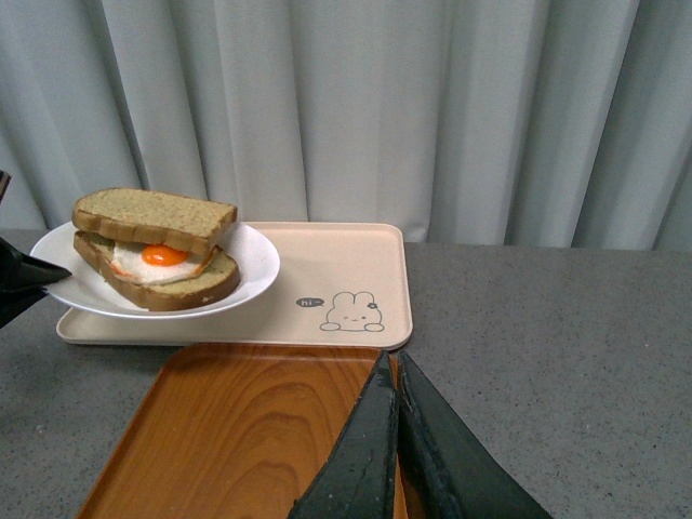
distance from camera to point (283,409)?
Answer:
36.5 centimetres
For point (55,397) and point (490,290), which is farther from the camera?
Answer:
point (490,290)
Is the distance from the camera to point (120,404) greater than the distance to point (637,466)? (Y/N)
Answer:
Y
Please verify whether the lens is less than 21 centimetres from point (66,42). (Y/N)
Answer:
N
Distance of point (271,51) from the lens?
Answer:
50.9 centimetres
